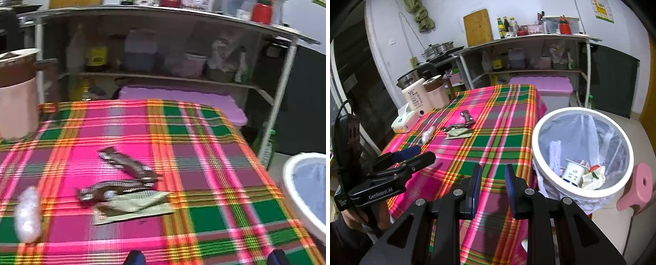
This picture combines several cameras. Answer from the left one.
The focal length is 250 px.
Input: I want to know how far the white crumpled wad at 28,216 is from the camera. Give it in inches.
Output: About 7.7 in
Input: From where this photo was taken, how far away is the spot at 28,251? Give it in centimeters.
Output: About 18.4 cm
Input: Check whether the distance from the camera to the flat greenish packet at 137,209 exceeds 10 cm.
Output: Yes
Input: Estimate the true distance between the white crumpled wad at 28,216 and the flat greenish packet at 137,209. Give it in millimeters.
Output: About 108 mm
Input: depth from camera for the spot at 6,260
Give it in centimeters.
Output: About 17.2 cm
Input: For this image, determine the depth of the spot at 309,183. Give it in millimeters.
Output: About 371 mm
